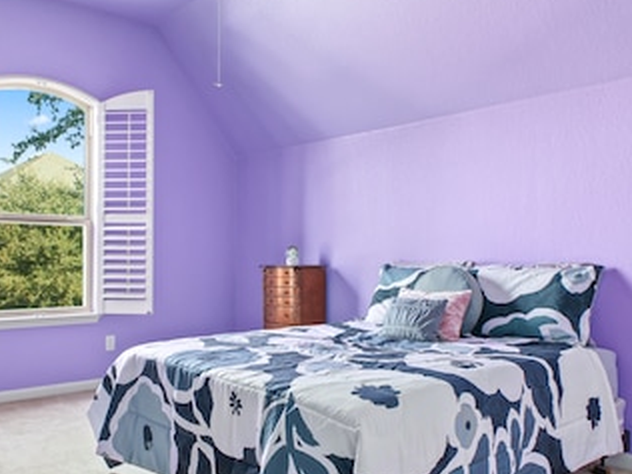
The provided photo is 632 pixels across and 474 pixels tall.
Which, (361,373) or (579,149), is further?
(579,149)

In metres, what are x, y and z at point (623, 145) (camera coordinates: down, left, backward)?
(-0.49, -1.65, -3.45)

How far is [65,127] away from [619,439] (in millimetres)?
4382

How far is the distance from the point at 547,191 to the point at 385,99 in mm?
1330

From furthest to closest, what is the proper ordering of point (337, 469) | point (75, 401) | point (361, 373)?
point (75, 401) → point (361, 373) → point (337, 469)

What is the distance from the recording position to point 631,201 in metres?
3.40

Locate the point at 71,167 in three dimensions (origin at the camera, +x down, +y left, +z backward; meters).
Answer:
(-0.57, 2.02, -4.81)

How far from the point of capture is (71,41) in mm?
4655

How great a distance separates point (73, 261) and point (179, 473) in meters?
2.88

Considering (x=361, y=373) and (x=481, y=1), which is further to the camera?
(x=481, y=1)

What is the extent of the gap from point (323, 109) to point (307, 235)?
107 centimetres

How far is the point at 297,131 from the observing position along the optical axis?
203 inches

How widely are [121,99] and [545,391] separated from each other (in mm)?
3842

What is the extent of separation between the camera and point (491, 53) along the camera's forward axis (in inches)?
147

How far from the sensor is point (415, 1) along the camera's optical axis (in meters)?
3.69

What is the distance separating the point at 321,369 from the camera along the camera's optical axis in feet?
7.82

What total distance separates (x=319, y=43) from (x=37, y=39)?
7.03ft

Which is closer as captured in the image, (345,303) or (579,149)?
(579,149)

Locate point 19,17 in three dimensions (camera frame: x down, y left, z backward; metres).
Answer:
(-1.63, 2.22, -4.38)

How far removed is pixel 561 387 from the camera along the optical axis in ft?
9.12

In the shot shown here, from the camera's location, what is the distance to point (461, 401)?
7.19 feet

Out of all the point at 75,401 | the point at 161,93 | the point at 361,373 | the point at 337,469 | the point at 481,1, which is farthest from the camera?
the point at 161,93

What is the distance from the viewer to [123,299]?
15.6ft
